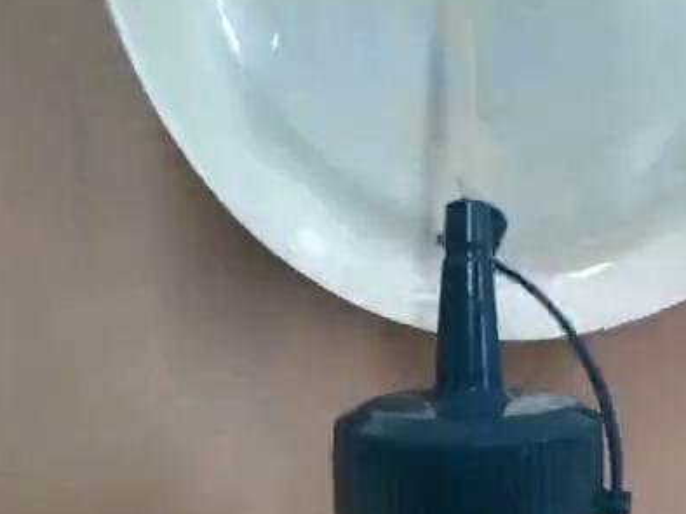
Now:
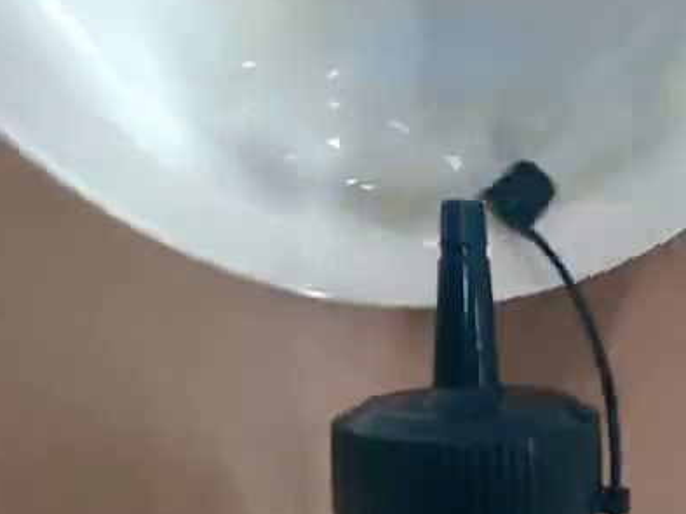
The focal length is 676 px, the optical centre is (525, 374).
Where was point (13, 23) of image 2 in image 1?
[205, 62]
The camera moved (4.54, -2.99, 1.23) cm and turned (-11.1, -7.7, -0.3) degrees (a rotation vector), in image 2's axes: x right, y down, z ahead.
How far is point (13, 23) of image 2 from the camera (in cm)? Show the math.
Same point in image 1: (205, 62)
Lens distortion: small
Corrected for the turn = (205, 62) rotated by (11.1, 7.7, 0.3) degrees = (283, -93)
Disparity in x = 283 - 13 = 270 px
Pixels from centre = 283 - 525 = -242 px
Depth = (focal length * move right - pixels from centre * move ahead) / disparity = (676 * 4.54 - (-242) * 1.23) / 270 = (3069.04 - (-297.66)) / 270 = 3366.7 / 270 = 12.5 cm
